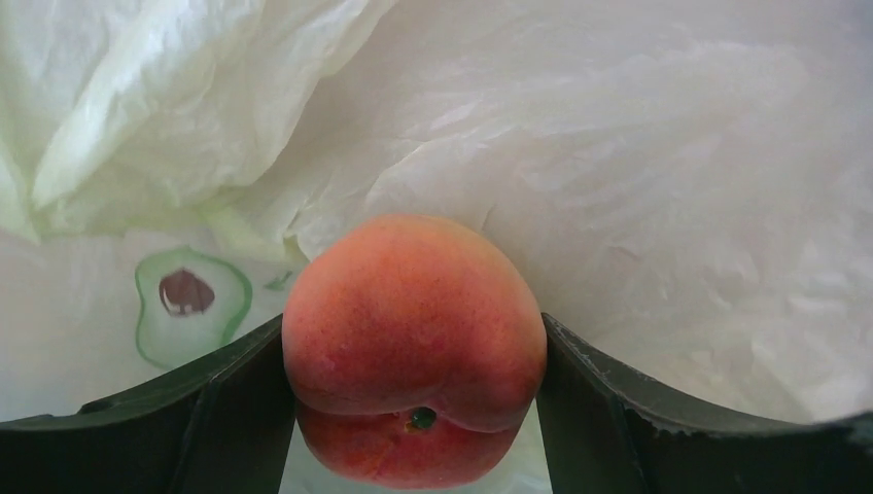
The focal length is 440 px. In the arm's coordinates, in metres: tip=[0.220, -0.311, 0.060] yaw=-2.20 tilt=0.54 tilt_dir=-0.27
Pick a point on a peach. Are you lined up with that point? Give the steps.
Peach: pixel (413, 333)
Spot straight below the gripper: (419, 323)
Error right in the image ≈ 0.008 m
Error up in the image ≈ 0.018 m (measured in the arm's xy plane; from this camera angle, the point appears below the landing spot)
Image right, in the arm's axes = (cos(yaw), sin(yaw)) = (cos(-2.20), sin(-2.20)) = (-0.589, -0.808)
Image up, in the arm's axes = (-sin(yaw), cos(yaw)) = (0.808, -0.589)
Move = error right × image right + error up × image up = 0.008 × (-0.589, -0.808) + 0.018 × (0.808, -0.589) = (0.010, -0.017) m
New position = tip + move = (0.220, -0.311) + (0.010, -0.017) = (0.230, -0.328) m
Distance to move = √(0.010² + (-0.017)²) = 0.01972 m
Lined up (within 0.02 m)? 0.01972 < 0.02, so yes
